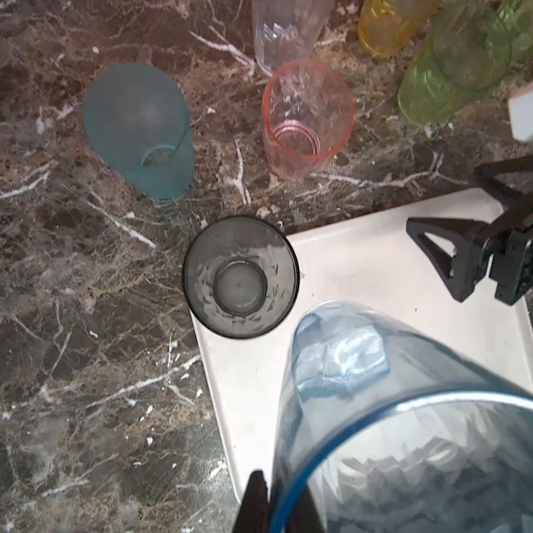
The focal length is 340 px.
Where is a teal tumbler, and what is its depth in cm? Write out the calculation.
Pixel: (135, 108)
Edges: (87, 138), (189, 126)
Span in pixels = sqrt((189 - 87)**2 + (138 - 126)**2) = 103 px
Physical span ~ 7.8 cm
Distance from the camera = focal length * physical span / span in pixels = 340 * 7.8 / 103 = 25.7 cm
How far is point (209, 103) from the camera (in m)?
0.387
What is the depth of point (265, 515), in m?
0.076
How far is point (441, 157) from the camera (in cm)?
41.6
